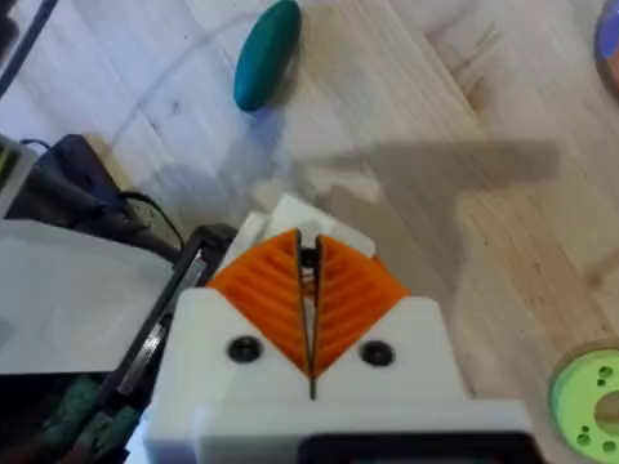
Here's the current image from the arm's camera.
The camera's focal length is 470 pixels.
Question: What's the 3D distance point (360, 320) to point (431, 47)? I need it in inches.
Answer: The Euclidean distance from point (360, 320) to point (431, 47) measures 11.8 inches.

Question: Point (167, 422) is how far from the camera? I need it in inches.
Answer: From the lens, point (167, 422) is about 4.0 inches away.

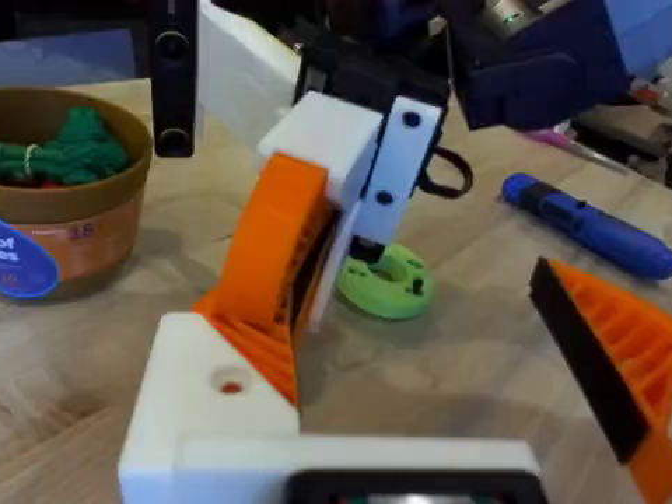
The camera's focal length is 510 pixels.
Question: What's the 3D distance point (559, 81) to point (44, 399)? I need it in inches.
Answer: The Euclidean distance from point (559, 81) to point (44, 399) measures 13.2 inches.

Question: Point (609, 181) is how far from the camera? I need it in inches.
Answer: From the lens, point (609, 181) is about 33.0 inches away.

